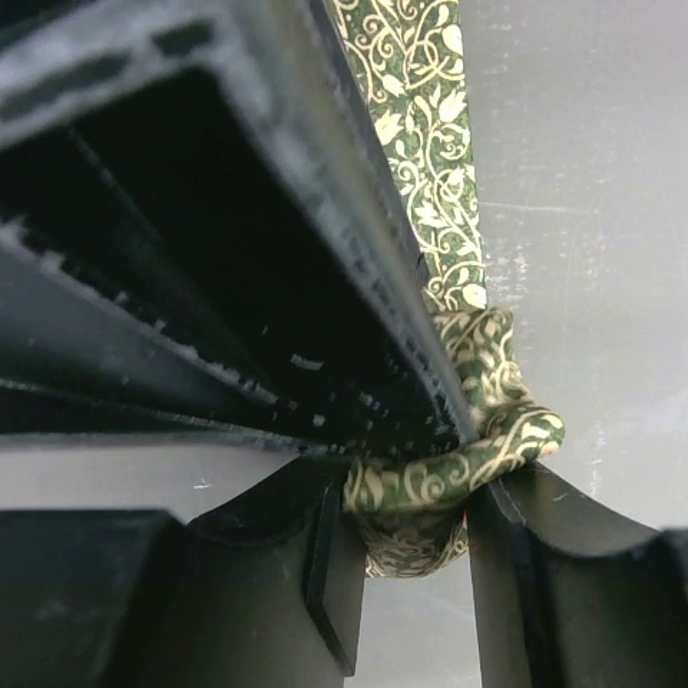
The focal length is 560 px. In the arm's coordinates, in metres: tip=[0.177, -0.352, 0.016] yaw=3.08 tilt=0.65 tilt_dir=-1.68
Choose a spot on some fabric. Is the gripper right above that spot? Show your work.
Fabric: pixel (403, 43)
Spot straight below the gripper: (416, 416)
Gap right in the picture ≈ -0.002 m
Gap up in the picture ≈ 0.090 m
Picture right, in the arm's axes = (cos(yaw), sin(yaw)) = (cos(3.08), sin(3.08)) = (-0.998, 0.062)
Picture up, in the arm's axes = (-sin(yaw), cos(yaw)) = (-0.062, -0.998)
Move = gap right × picture right + gap up × picture up = -0.002 × (-0.998, 0.062) + 0.090 × (-0.062, -0.998) = (-0.004, -0.090) m
New position = tip + move = (0.177, -0.352) + (-0.004, -0.090) = (0.173, -0.442) m
Length of the move = √((-0.004)² + (-0.090)²) = 0.090 m
Lined up (within 0.02 m)? 0.090 ≥ 0.02, so no
